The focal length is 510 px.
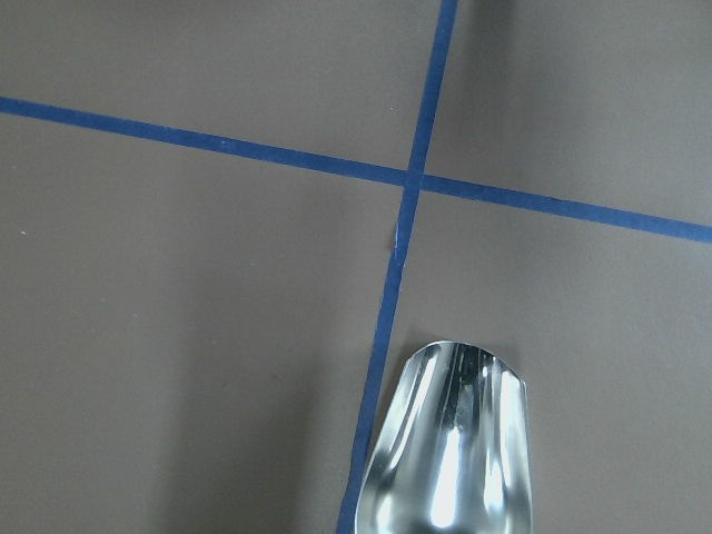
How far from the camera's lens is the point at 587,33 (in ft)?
1.04

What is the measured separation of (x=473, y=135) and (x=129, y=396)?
0.27m

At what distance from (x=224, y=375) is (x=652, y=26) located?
0.34 metres

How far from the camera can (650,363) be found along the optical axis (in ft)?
1.04

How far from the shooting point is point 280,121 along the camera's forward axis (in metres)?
0.33

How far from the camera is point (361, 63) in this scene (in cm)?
32.3

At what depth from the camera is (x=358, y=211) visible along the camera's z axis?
12.74 inches

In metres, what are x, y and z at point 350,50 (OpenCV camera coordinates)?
(-0.004, -0.135, 0.324)

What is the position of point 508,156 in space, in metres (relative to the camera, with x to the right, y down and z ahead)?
(0.094, -0.068, 0.320)

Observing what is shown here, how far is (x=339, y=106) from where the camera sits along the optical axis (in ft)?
1.06

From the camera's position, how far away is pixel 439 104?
0.32 metres

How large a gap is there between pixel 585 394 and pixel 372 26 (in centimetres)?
26.5

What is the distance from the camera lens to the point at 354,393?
324 millimetres

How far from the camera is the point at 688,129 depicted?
315 millimetres

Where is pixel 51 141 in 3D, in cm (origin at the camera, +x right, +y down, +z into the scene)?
(-19.8, -8.0, 33.3)

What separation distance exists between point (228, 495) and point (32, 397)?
0.468 ft

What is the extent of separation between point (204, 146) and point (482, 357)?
0.716ft
